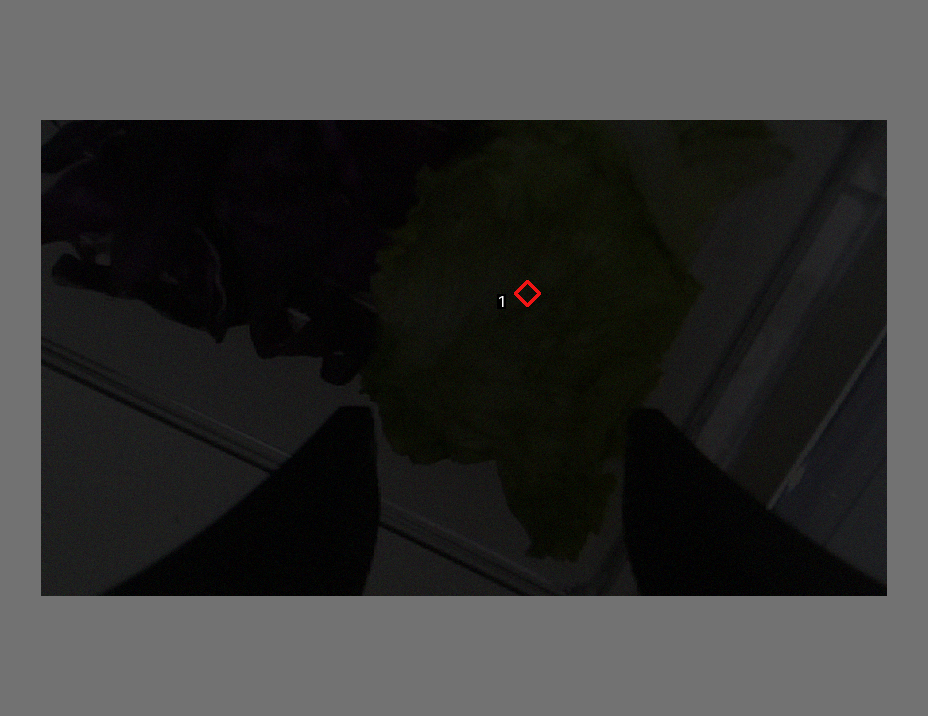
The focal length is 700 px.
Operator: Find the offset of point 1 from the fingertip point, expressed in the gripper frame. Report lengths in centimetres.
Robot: Right by 0.7 cm, up by 0.3 cm and forward by 6.5 cm
